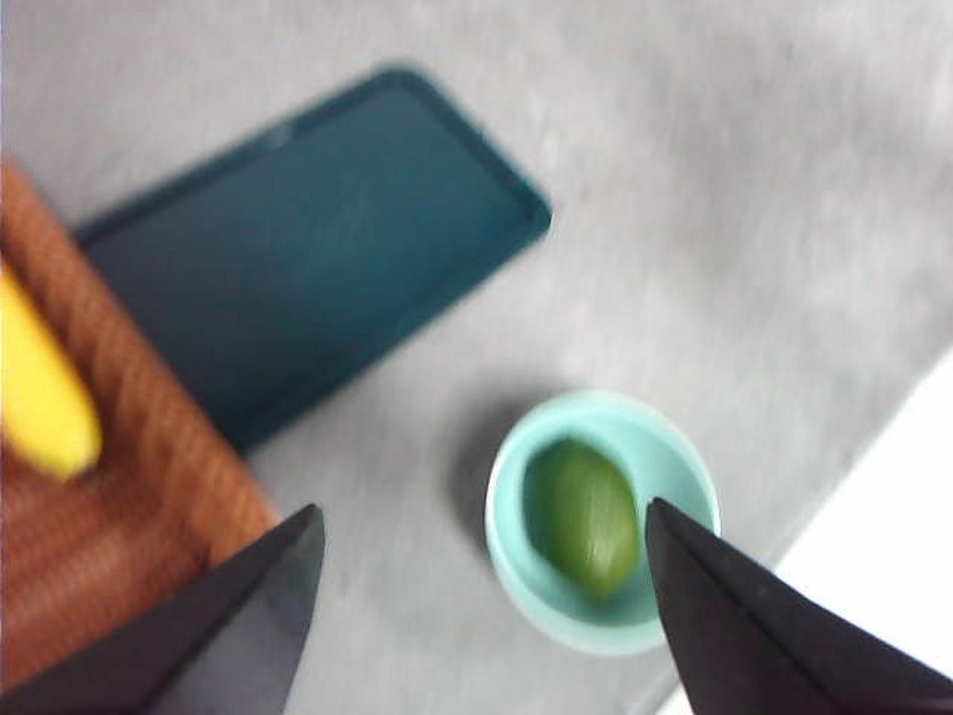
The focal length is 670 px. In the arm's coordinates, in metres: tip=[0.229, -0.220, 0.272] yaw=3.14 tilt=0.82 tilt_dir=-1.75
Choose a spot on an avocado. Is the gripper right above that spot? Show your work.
Avocado: pixel (581, 514)
Where the gripper would land: (403, 626)
Offset right in the image ≈ 0.087 m
Offset up in the image ≈ 0.051 m
Image right, in the arm's axes = (cos(yaw), sin(yaw)) = (cos(3.14), sin(3.14)) = (-1.000, 0.002)
Image up, in the arm's axes = (-sin(yaw), cos(yaw)) = (-0.002, -1.000)
Move = offset right × image right + offset up × image up = 0.087 × (-1.000, 0.002) + 0.051 × (-0.002, -1.000) = (-0.087, -0.051) m
New position = tip + move = (0.229, -0.220) + (-0.087, -0.051) = (0.142, -0.271) m
Length of the move = √((-0.087)² + (-0.051)²) = 0.101 m
Lined up (within 0.02 m)? 0.101 ≥ 0.02, so no
